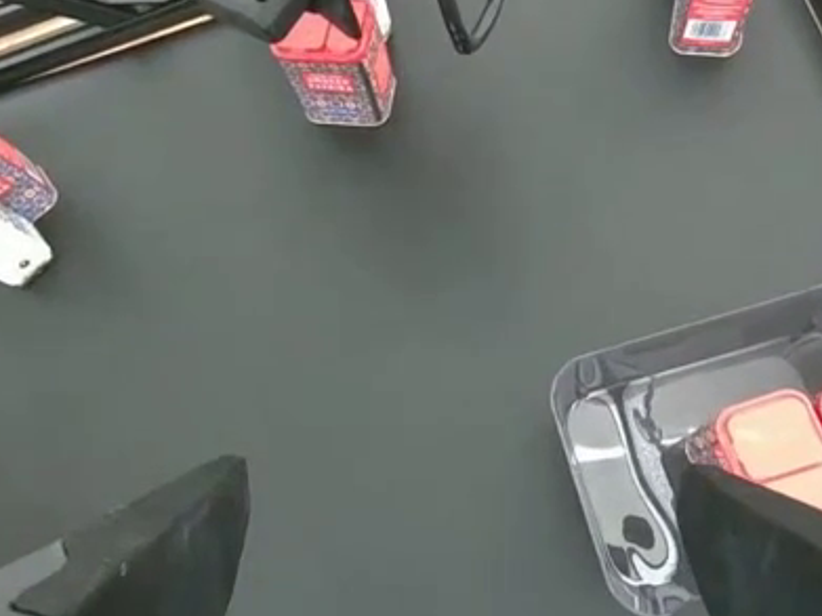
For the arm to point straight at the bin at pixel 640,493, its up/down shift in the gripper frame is 16.5 centimeters down.
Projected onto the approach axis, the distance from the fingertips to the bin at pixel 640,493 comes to 27.2 centimeters.
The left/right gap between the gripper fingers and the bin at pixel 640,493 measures 13.2 centimeters right.
